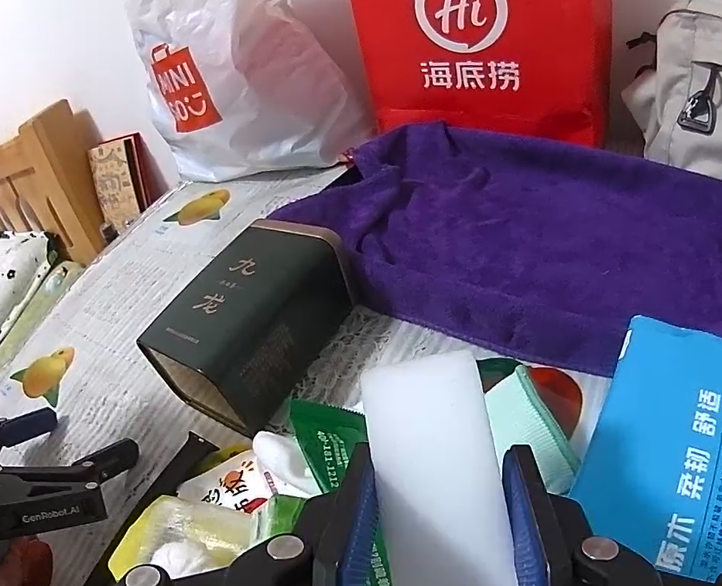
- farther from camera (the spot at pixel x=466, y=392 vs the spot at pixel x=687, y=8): The spot at pixel x=687, y=8
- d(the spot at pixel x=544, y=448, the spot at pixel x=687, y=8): 15.1 in
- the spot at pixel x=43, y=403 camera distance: 13.3 in
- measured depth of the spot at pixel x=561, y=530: 2.9 in
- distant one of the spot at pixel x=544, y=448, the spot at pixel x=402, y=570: The spot at pixel x=544, y=448
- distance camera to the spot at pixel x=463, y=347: 11.0 in
